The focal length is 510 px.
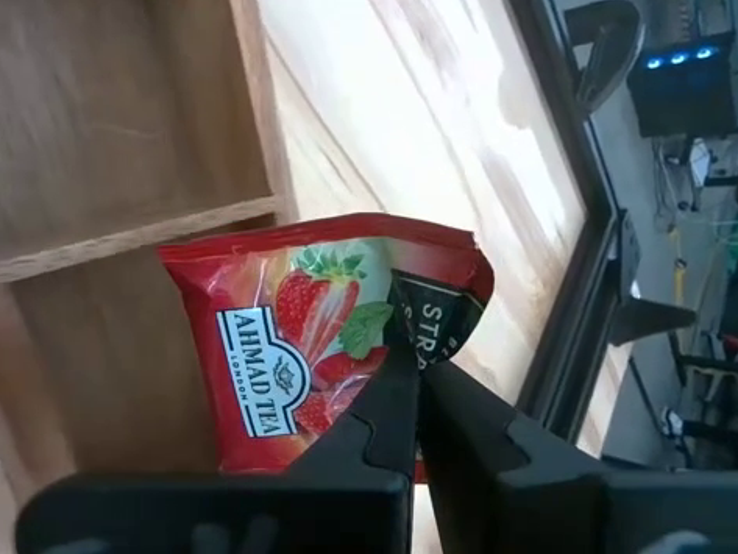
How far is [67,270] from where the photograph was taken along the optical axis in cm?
14.1

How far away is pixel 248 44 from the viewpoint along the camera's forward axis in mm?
127

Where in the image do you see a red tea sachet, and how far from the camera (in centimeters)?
(311, 333), 10.6 centimeters

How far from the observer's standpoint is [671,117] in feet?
9.828

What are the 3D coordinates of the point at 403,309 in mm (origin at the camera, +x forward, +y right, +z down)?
(101, 7, 7)

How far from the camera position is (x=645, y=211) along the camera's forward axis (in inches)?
127.52

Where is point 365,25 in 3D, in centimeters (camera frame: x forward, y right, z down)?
(22.4, -0.1, -11.1)

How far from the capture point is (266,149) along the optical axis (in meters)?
0.134

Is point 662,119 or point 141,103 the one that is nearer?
point 141,103

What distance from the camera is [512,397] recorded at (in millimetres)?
346

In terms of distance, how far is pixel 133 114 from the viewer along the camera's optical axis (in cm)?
14.9

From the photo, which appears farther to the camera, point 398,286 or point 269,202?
point 269,202

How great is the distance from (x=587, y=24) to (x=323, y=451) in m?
0.405

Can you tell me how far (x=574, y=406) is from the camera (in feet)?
1.240

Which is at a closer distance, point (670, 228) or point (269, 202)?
point (269, 202)

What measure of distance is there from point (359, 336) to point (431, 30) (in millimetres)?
207

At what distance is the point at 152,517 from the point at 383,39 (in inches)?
9.24

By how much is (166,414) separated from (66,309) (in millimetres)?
47
